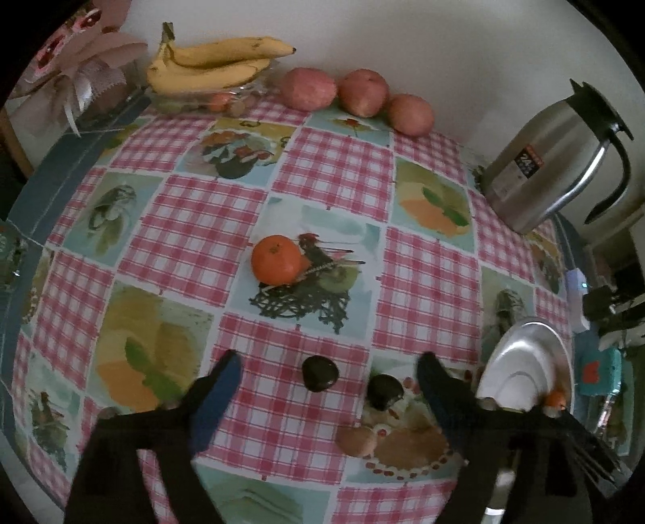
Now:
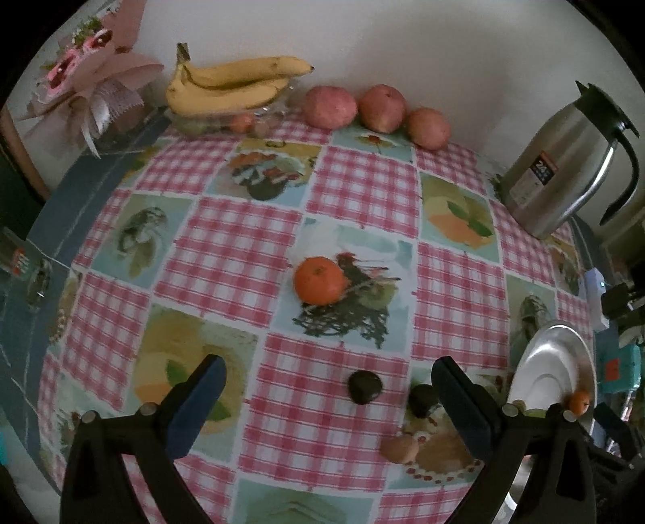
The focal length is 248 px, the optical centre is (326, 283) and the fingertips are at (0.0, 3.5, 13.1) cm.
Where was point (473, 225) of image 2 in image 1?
[449, 213]
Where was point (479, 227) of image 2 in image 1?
[455, 215]
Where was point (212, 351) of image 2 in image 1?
[168, 329]
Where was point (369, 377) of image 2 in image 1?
[324, 363]
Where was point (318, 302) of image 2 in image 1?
[274, 282]
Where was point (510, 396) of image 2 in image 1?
[478, 392]
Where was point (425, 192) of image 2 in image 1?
[400, 177]
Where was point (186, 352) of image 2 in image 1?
[144, 330]
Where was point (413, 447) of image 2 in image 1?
[371, 440]
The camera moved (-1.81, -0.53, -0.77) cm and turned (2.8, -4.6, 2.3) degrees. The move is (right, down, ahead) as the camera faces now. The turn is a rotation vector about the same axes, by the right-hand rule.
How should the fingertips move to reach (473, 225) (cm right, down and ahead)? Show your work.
Same point in image 1: (449, 213)
Lens distortion: too large to triangulate
Depth ≈ 26.7 cm
Right of the camera ≈ 18.5 cm
Down from the camera ≈ -7.3 cm
Offset = (right, down, depth) - fingertips = (18.5, -7.3, 26.7) - (0.0, 3.5, 13.1) = (18.5, -10.8, 13.6) cm
If I closed now, would that point be between the fingertips? no
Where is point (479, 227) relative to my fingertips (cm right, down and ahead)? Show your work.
Same point in image 1: (455, 215)
Lens distortion: too large to triangulate
Depth ≈ 26.8 cm
Right of the camera ≈ 19.5 cm
Down from the camera ≈ -7.2 cm
Offset = (right, down, depth) - fingertips = (19.5, -7.2, 26.8) - (0.0, 3.5, 13.1) = (19.5, -10.7, 13.7) cm
If I closed now, would that point be between the fingertips? no
